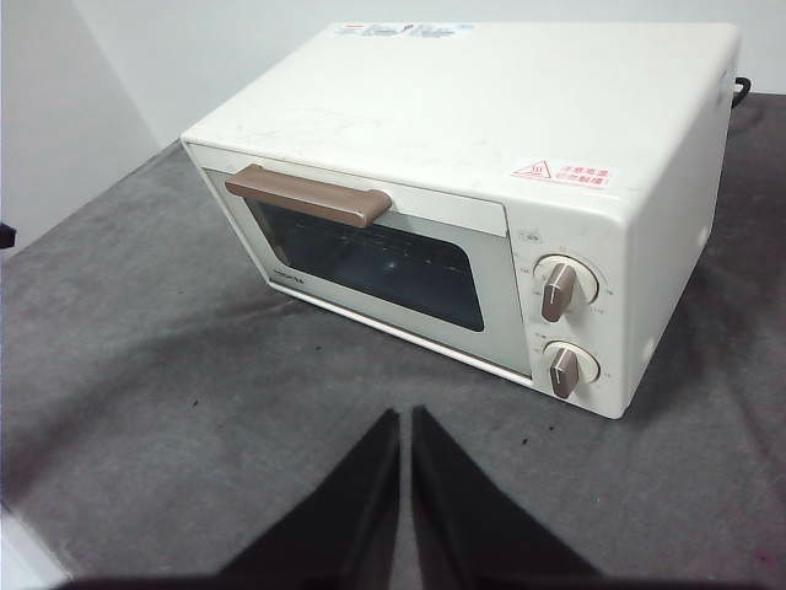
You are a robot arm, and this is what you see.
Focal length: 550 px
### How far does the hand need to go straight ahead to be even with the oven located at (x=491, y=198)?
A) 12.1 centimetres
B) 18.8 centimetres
B

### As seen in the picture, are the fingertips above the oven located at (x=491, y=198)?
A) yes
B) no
B

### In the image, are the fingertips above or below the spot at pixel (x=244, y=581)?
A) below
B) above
B

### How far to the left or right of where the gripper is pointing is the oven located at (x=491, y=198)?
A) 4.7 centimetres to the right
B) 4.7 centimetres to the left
A

